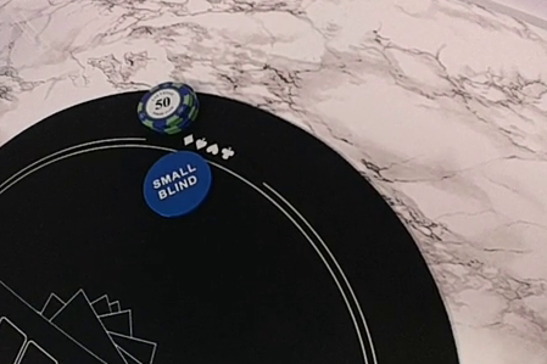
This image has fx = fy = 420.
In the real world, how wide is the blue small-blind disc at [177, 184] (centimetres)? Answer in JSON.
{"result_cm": 4.8}

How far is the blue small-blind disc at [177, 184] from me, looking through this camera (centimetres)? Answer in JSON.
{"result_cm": 27.7}

